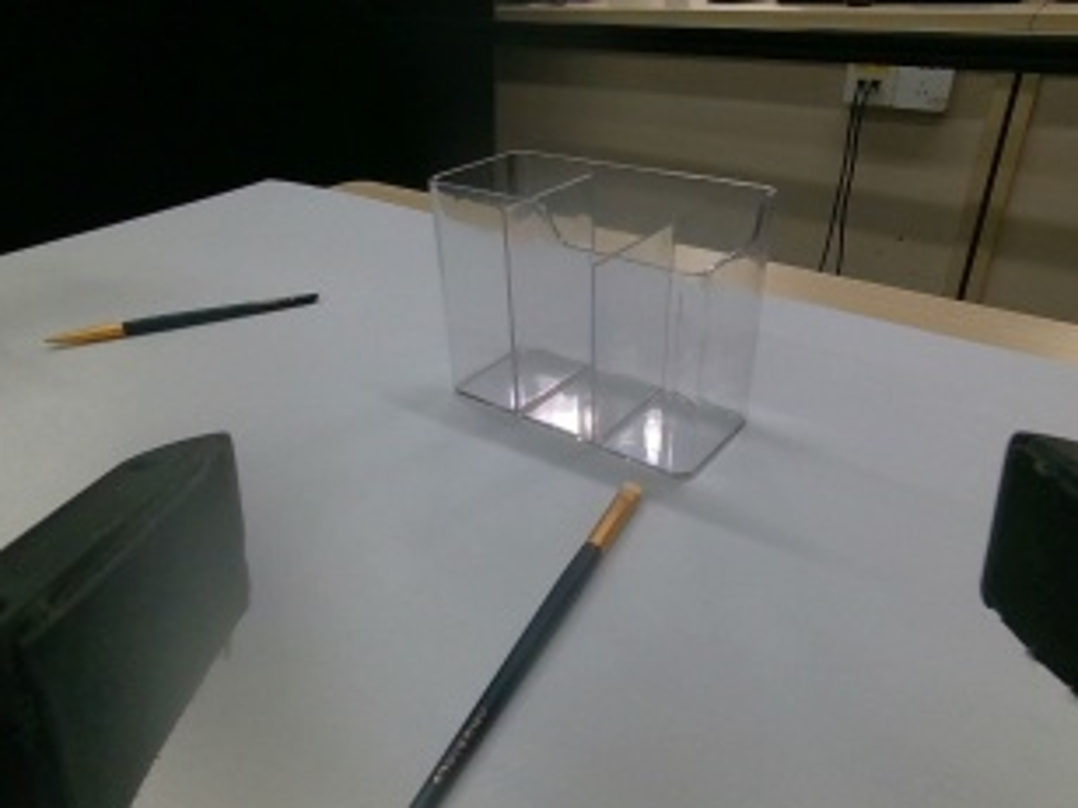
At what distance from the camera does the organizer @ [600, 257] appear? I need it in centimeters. 27.1
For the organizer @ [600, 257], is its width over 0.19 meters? No.
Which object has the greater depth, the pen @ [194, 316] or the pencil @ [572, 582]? pen
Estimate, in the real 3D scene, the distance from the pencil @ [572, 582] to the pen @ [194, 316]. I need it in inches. 12.0
